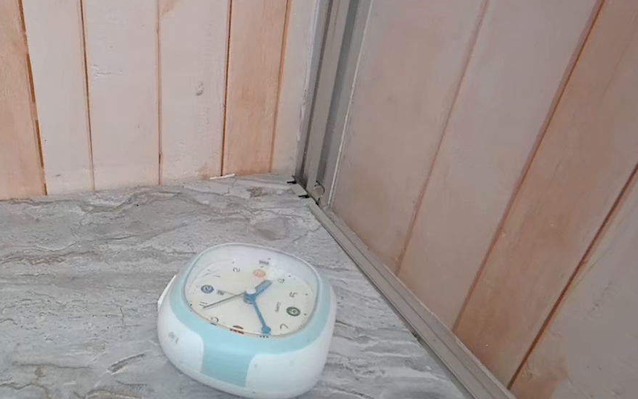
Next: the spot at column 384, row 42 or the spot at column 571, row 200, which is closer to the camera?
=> spot at column 571, row 200
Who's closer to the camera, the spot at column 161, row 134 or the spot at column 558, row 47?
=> spot at column 558, row 47
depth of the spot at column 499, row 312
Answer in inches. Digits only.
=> 14.6
